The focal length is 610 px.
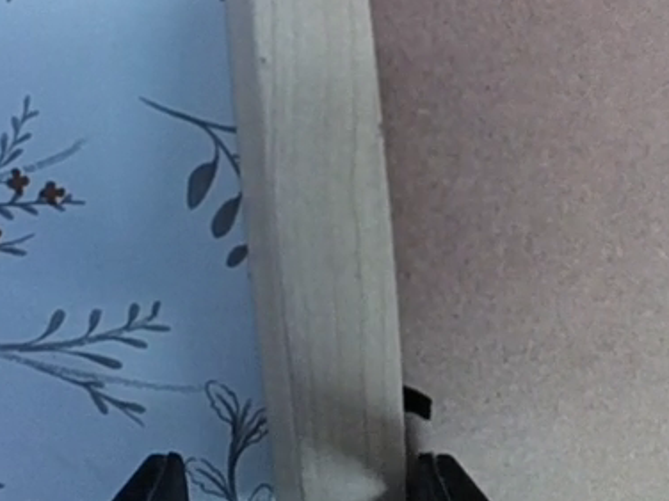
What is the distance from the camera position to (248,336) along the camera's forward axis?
0.365ft

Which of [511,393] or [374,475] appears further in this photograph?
[511,393]

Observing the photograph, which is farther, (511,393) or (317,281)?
(511,393)

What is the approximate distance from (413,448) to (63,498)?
0.068 metres

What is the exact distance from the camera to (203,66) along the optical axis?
0.338 ft

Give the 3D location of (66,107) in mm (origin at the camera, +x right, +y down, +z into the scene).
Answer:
(-47, -24, 96)

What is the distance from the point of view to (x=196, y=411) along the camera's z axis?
0.110m

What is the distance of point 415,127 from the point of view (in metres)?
0.104

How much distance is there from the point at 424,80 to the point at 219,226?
4.5 centimetres

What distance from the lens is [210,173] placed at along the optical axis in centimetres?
10.6

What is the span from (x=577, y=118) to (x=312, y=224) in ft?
0.205

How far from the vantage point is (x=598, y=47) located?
11.4 centimetres

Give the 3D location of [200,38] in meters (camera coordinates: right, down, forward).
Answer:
(-0.024, -0.038, 0.102)

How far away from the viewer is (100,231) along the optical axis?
101 millimetres

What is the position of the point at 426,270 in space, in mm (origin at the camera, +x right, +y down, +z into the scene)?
(16, 4, 108)

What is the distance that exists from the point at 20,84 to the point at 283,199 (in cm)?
5.2

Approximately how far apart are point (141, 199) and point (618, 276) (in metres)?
0.098

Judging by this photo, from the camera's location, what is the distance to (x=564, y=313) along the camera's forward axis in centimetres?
11.8

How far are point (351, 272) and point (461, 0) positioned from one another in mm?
55

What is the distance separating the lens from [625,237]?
121 millimetres
